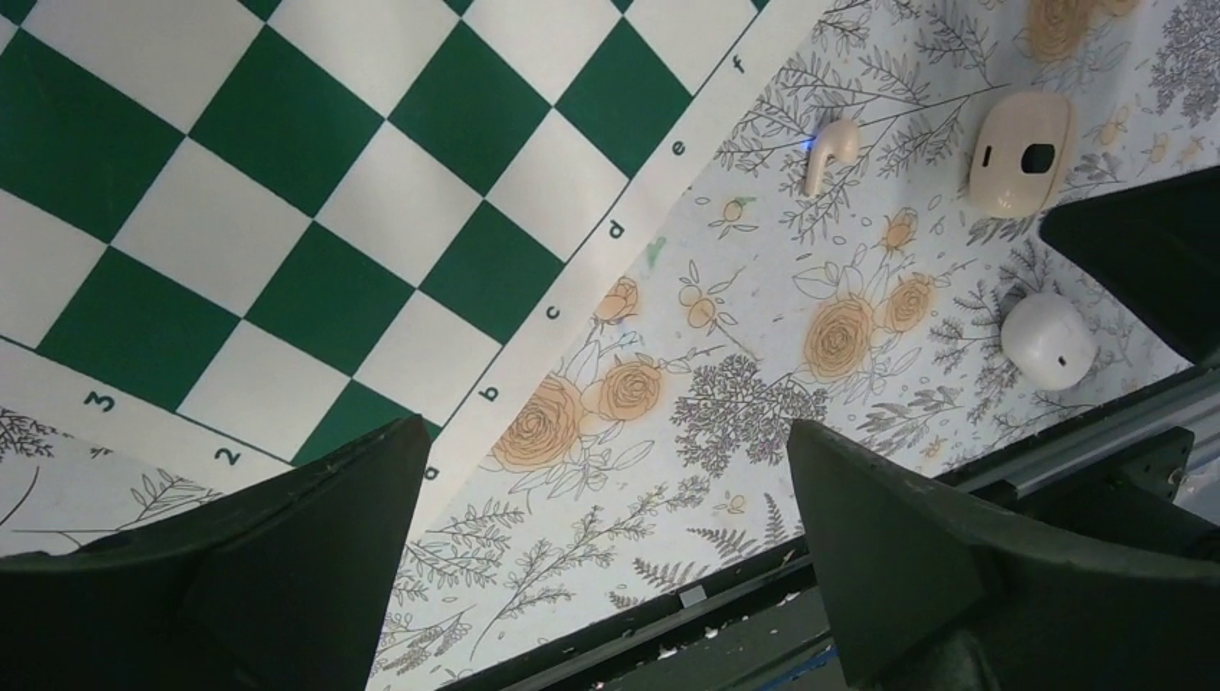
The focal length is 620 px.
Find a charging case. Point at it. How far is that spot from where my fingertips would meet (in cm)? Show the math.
Where the fingertips would meet: at (603, 430), depth ≈ 14.9 cm
Charging case: at (1027, 137), depth ≈ 25.9 cm
Ahead = object depth − fingertip depth = 25.9 − 14.9 = 11.0 cm
Right of the fingertips ≈ 17.7 cm
Down from the fingertips ≈ -10.9 cm
Distance = √(ahead² + right² + down²) = √(11.0² + 17.7² + (-10.9)²) = 23.5 cm
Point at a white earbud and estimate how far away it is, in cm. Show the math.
Position in the image: (836, 143)
Edges: (807, 172), (858, 129)
Apparent size = √((858 − 807)² + (172 − 129)²) = 67 px
Actual size ≈ 2.4 cm
Depth = focal length × actual size / apparent size = 620 × 2.4 / 67 = 22.2 cm
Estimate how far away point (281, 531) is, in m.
0.085
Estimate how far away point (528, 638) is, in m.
0.279
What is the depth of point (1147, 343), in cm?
39.4
